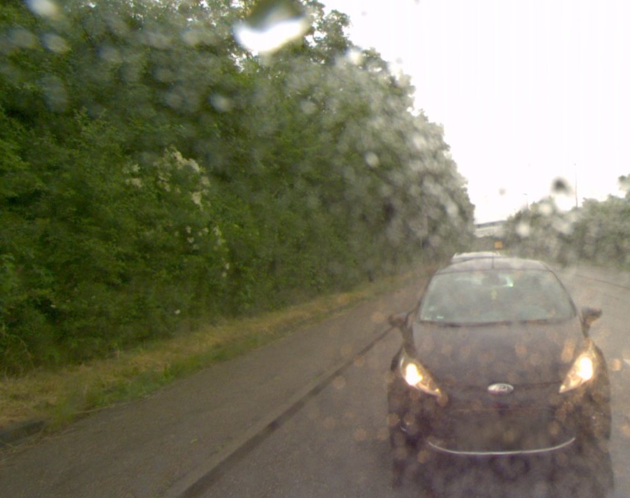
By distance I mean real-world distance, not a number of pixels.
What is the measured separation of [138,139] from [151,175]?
2.80ft

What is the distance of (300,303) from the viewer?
1572 cm

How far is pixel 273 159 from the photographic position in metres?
18.1

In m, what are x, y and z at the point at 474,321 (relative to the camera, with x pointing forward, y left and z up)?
(5.42, -1.71, -0.79)

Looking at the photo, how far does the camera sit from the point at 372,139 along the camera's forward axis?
2167 cm

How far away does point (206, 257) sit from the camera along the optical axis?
430 inches

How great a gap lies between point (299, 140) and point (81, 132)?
9.54 m

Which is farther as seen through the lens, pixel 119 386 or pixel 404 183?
pixel 404 183

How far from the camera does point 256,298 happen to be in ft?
43.2

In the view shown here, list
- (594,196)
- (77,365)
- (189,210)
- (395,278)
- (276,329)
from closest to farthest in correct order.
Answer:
(77,365) → (189,210) → (276,329) → (395,278) → (594,196)

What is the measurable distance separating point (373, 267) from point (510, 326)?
64.1 feet

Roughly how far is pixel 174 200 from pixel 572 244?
176ft

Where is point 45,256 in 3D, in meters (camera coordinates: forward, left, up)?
(8.05, 3.14, -0.11)

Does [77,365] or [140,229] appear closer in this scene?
[77,365]

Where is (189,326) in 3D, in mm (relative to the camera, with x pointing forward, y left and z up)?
(10441, 1978, -1379)

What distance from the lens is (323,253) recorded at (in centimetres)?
1806

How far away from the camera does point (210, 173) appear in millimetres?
11899

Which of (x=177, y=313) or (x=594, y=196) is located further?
(x=594, y=196)

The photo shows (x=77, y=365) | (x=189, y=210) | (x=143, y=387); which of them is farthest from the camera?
(x=189, y=210)

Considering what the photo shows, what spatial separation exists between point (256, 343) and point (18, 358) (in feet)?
12.4

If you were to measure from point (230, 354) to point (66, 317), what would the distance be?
241cm

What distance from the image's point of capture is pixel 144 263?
9393 mm

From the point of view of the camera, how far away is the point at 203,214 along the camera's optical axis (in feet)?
34.9
